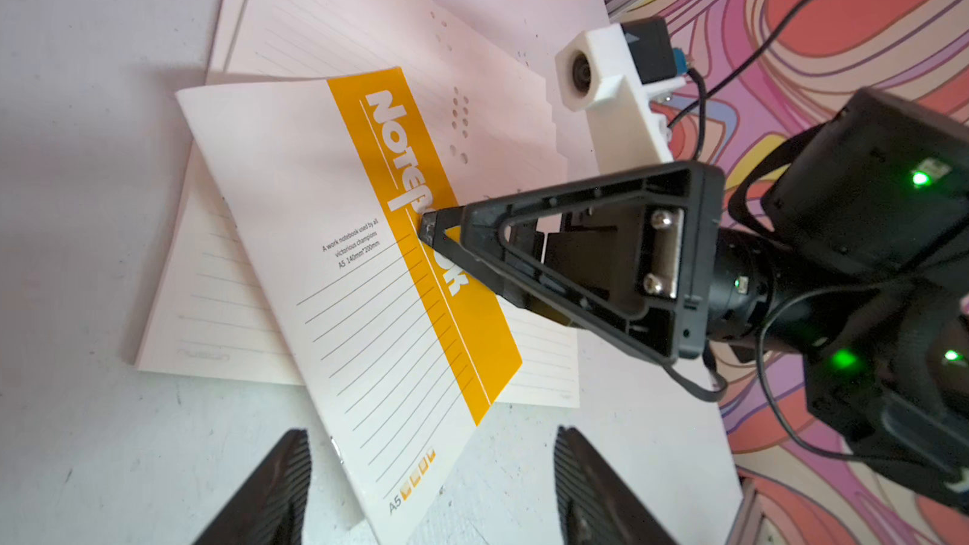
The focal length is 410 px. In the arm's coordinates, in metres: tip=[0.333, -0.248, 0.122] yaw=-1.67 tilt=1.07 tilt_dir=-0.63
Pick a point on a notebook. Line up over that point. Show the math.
Notebook: pixel (396, 332)
Spot straight below the gripper: (257, 430)
Offset right in the image: about 0.065 m
Offset up in the image: about 0.044 m
Image right, in the arm's axes = (cos(yaw), sin(yaw)) = (cos(-1.67), sin(-1.67)) = (-0.099, -0.995)
Image up, in the arm's axes = (-sin(yaw), cos(yaw)) = (0.995, -0.099)
Move = offset right * image right + offset up * image up = 0.065 * (-0.099, -0.995) + 0.044 * (0.995, -0.099) = (0.037, -0.069) m
New position = tip + move = (0.333, -0.248) + (0.037, -0.069) = (0.370, -0.317) m
Length of the move = sqrt(0.037^2 + (-0.069)^2) = 0.078 m
Lined up before moving (within 0.02 m)? 0.078 >= 0.02, so no
